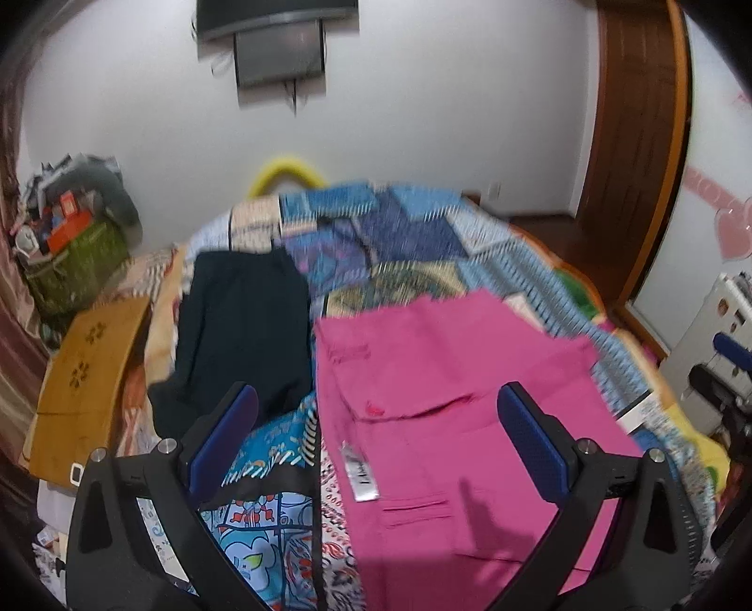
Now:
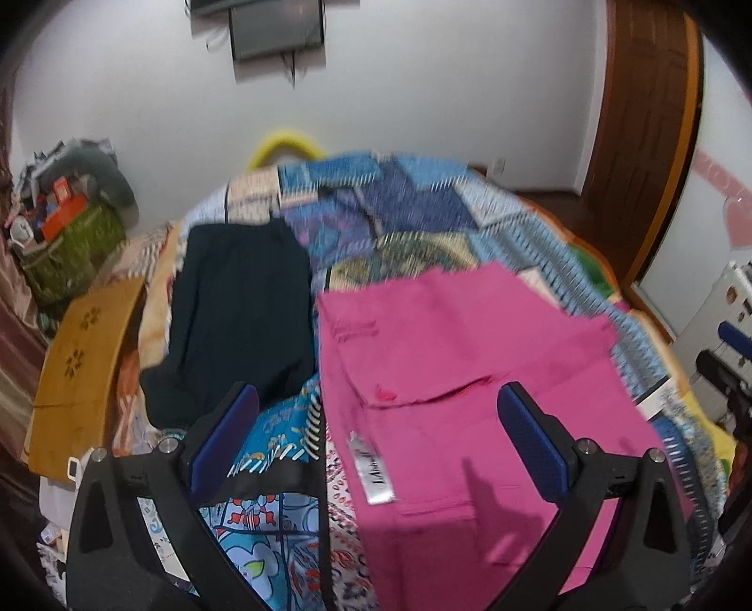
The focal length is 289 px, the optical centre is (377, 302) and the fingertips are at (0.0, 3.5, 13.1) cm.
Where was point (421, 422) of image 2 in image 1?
[407, 434]
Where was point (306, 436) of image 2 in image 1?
[303, 446]
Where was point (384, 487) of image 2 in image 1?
[370, 487]
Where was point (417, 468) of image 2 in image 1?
[400, 472]
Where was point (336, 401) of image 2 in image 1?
[330, 416]
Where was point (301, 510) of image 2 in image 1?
[297, 507]
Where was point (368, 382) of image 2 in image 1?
[360, 398]
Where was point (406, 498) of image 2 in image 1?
[389, 496]
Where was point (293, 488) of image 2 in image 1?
[290, 489]
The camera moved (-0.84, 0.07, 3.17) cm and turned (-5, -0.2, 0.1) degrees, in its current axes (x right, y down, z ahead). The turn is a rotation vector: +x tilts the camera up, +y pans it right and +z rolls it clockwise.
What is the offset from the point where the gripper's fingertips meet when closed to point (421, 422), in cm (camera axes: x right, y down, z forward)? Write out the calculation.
Same point in image 1: (407, 434)
Lens distortion: too large to triangulate
Depth by eye ≈ 21.6 cm
Right of the camera ≈ 3.6 cm
Down from the camera ≈ 9.6 cm
From the fingertips = (right, down, depth) - fingertips = (3.6, 9.6, 21.6) - (0.0, 3.5, 13.1) = (3.6, 6.1, 8.5) cm
Between the fingers? no
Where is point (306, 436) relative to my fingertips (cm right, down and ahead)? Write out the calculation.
Same point in image 1: (303, 446)
Lens distortion: too large to triangulate
Depth by eye ≈ 20.7 cm
Right of the camera ≈ -5.6 cm
Down from the camera ≈ 10.7 cm
From the fingertips = (right, down, depth) - fingertips = (-5.6, 10.7, 20.7) - (0.0, 3.5, 13.1) = (-5.6, 7.2, 7.6) cm
Between the fingers? no
